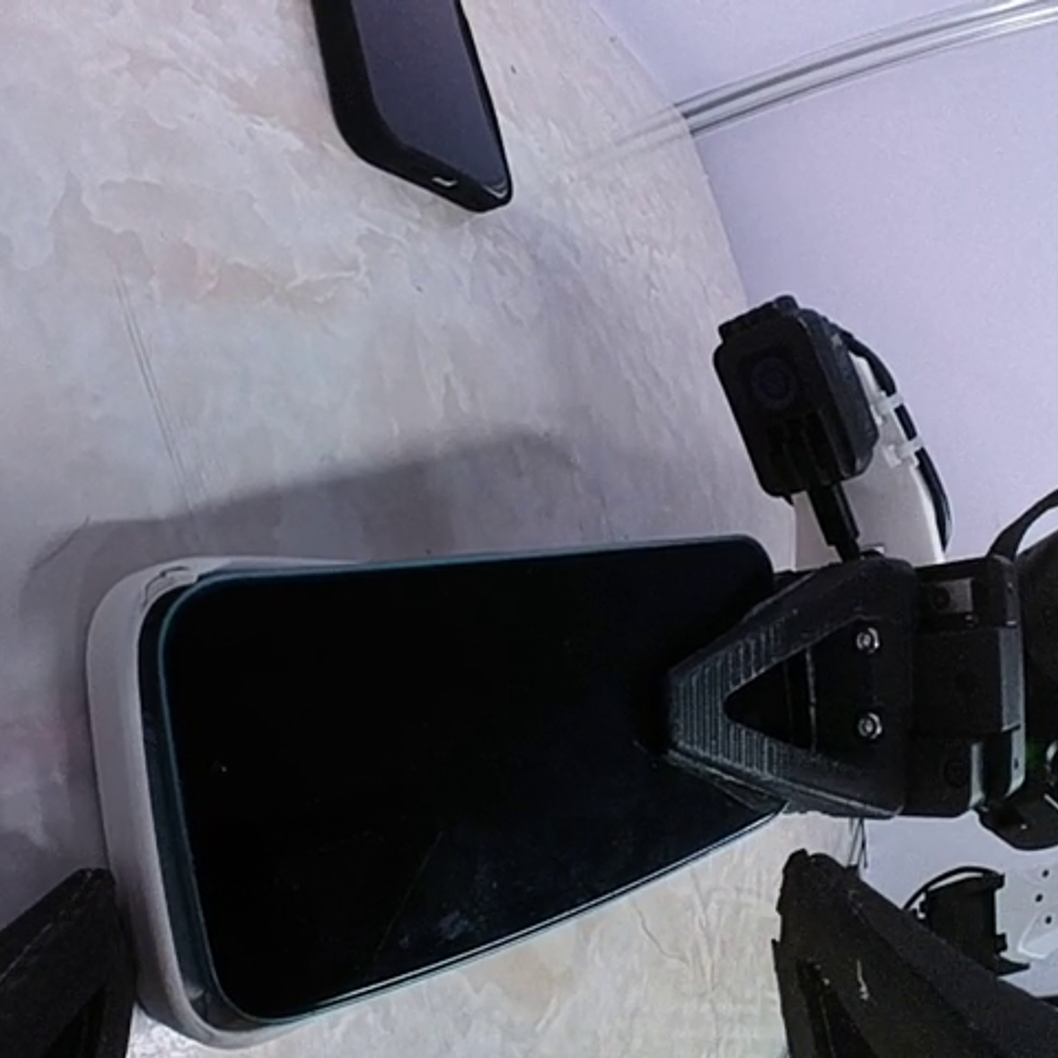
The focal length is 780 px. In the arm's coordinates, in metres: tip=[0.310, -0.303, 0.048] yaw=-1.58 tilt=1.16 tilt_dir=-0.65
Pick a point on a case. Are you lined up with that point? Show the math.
Case: pixel (126, 730)
Spot straight below the gripper: (332, 904)
Offset right in the picture ≈ -0.029 m
Offset up in the picture ≈ 0.025 m
Picture right, in the arm's axes = (cos(yaw), sin(yaw)) = (cos(-1.58), sin(-1.58)) = (-0.009, -1.000)
Picture up, in the arm's axes = (-sin(yaw), cos(yaw)) = (1.000, -0.009)
Move = offset right × picture right + offset up × picture up = -0.029 × (-0.009, -1.000) + 0.025 × (1.000, -0.009) = (0.025, 0.029) m
Goal = tip + move = (0.310, -0.303) + (0.025, 0.029) = (0.335, -0.274) m
Length of the move = √(0.025² + 0.029²) = 0.038 m
Lined up (within 0.02 m)? 0.038 ≥ 0.02, so no
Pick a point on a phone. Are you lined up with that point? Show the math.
Phone: pixel (439, 772)
Spot straight below the gripper: (332, 904)
Offset right in the picture ≈ 0.016 m
Offset up in the picture ≈ 0.021 m
Picture right, in the arm's axes = (cos(yaw), sin(yaw)) = (cos(-1.58), sin(-1.58)) = (-0.009, -1.000)
Picture up, in the arm's axes = (-sin(yaw), cos(yaw)) = (1.000, -0.009)
Move = offset right × picture right + offset up × picture up = 0.016 × (-0.009, -1.000) + 0.021 × (1.000, -0.009) = (0.021, -0.016) m
Goal = tip + move = (0.310, -0.303) + (0.021, -0.016) = (0.331, -0.319) m
Length of the move = √(0.021² + (-0.016)²) = 0.026 m
Lined up (within 0.02 m)? 0.026 ≥ 0.02, so no
